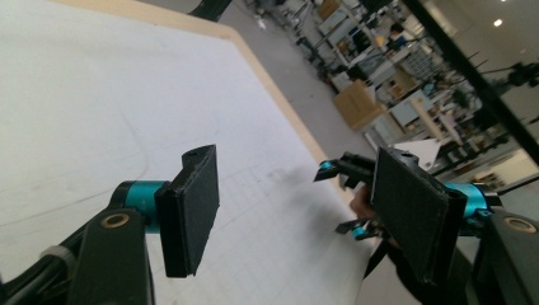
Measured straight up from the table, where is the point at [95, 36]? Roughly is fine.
Approximately 0 cm.
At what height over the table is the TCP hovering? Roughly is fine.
Approximately 18 cm.
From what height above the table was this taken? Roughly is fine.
Approximately 23 cm.
